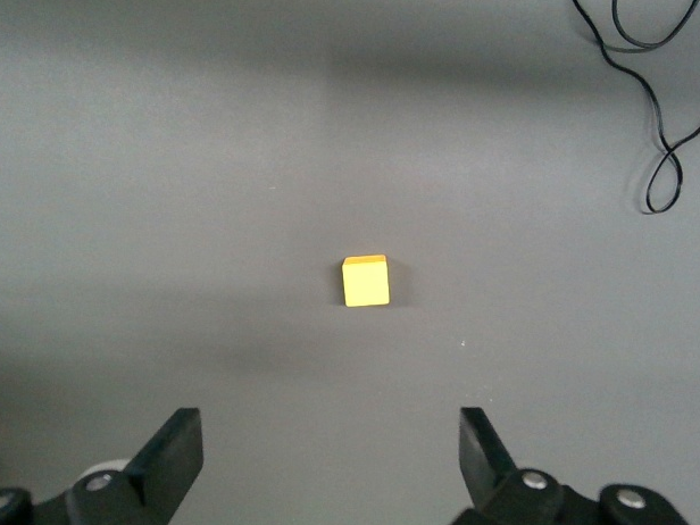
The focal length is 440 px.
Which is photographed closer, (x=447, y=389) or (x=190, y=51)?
(x=190, y=51)

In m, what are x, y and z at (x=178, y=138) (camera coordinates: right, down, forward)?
(-0.207, -0.151, 0.532)

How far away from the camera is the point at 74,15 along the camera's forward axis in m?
0.513

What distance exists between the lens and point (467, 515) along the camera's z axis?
8.4cm

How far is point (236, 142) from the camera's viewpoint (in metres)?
0.530

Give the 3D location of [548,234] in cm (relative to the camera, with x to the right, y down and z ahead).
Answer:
(24.1, -3.4, 53.2)

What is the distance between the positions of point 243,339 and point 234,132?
0.259 m

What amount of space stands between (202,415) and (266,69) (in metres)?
0.451

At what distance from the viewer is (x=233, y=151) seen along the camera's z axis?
1.744 ft

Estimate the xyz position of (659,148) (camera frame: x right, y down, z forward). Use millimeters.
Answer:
(363, -134, 511)

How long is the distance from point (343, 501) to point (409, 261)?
13.73 inches

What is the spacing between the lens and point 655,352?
55.1 centimetres

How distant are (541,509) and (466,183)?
468 millimetres

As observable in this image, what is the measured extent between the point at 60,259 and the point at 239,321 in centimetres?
24.4

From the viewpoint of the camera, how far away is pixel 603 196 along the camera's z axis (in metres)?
0.522

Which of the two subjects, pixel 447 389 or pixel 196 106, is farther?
pixel 447 389

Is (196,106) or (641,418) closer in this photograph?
(196,106)

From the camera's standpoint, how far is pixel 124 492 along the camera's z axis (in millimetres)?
102

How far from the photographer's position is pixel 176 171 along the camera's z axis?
0.538m

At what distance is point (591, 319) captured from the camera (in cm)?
54.7

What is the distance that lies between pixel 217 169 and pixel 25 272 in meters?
0.292
